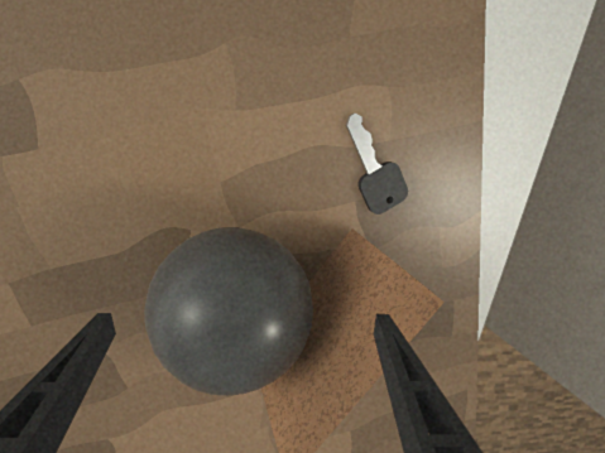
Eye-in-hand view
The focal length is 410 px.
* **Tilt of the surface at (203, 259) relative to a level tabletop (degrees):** 65°
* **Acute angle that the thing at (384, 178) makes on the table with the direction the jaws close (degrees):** 61°
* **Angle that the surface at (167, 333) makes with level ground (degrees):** 50°
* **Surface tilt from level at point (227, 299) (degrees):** 36°
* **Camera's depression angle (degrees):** 66°
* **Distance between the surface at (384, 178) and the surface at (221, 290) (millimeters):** 103 millimeters
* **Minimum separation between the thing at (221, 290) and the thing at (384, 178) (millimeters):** 50 millimeters
